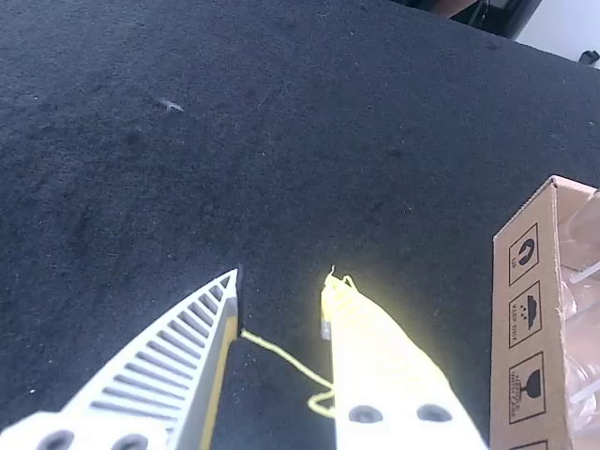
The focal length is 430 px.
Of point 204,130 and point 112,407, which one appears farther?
point 204,130

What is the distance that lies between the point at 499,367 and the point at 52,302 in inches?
7.62

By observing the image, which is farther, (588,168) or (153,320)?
(588,168)

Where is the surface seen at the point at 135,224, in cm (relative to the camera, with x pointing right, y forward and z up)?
(-7.5, 21.0, -0.2)

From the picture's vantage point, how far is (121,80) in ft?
0.880

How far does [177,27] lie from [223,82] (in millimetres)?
67

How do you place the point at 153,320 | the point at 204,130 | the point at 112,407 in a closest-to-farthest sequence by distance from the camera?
1. the point at 112,407
2. the point at 153,320
3. the point at 204,130

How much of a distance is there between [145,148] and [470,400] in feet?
0.667

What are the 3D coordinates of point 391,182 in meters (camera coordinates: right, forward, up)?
(0.060, 0.249, 0.022)

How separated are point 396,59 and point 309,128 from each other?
0.109 m

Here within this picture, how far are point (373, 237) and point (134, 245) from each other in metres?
0.120

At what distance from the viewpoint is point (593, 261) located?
21.4 centimetres

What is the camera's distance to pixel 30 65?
10.46 inches

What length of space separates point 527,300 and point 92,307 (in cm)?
18.4

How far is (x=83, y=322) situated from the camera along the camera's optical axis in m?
0.179

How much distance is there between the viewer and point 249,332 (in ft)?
0.611

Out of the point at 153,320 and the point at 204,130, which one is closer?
the point at 153,320

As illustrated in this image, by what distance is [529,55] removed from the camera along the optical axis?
0.351 meters

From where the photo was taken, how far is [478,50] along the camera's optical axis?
346mm

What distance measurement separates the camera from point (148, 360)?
0.274ft

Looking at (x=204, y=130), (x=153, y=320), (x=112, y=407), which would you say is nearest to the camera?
(x=112, y=407)

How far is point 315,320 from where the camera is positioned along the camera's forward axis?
194mm

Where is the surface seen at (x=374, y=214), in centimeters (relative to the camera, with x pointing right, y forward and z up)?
(4.7, 23.3, 0.3)
